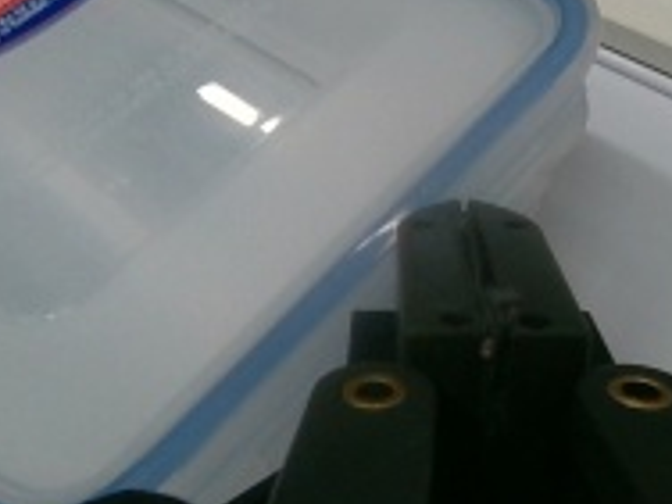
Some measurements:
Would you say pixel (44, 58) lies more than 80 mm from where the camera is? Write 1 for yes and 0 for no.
1
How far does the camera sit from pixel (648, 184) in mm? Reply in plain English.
About 182 mm.
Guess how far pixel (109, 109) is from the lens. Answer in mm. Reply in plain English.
Somewhere near 123 mm.
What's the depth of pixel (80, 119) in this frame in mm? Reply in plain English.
Maybe 123 mm.
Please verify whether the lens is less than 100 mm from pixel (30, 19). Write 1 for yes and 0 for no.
0
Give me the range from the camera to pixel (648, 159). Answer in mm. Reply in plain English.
The camera is 186 mm from pixel (648, 159).
